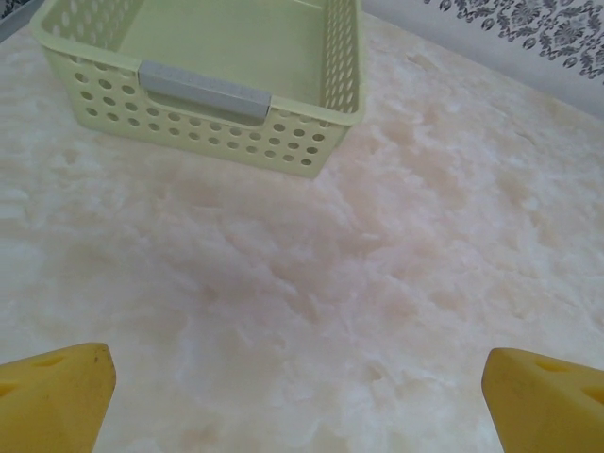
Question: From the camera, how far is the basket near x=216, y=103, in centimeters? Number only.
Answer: 23.3

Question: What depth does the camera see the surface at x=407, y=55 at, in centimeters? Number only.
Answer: 45.6

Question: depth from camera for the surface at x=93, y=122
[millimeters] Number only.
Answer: 274

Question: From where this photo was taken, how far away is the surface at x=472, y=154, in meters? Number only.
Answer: 0.393

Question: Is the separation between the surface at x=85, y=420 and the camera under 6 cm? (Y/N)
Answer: N

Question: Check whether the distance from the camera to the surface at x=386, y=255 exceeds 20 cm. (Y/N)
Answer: Y

